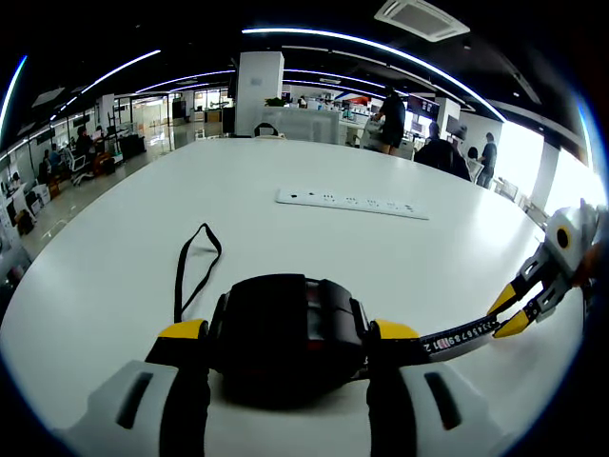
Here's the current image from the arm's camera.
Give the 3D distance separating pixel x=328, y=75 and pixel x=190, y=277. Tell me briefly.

Around 683 cm, point to point.

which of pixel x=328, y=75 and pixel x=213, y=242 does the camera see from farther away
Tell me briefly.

Pixel x=328, y=75 is further.

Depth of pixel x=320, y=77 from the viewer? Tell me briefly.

Somewhere near 494 cm.

